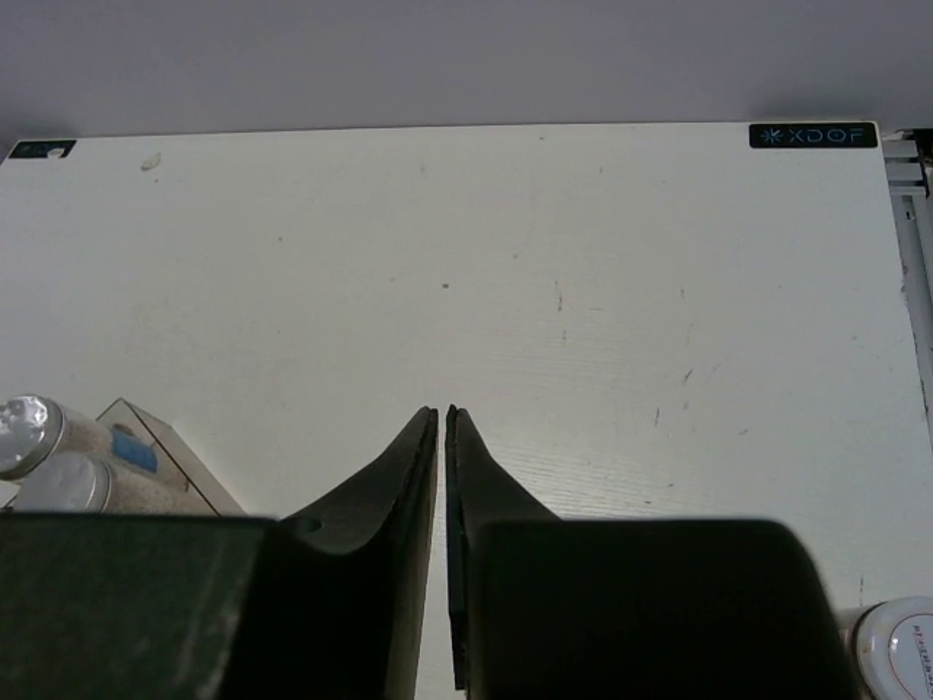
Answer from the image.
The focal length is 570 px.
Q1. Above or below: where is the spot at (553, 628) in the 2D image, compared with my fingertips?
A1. Below.

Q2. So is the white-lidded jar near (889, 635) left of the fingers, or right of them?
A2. Right.

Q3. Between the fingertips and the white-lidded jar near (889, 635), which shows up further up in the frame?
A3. The fingertips.

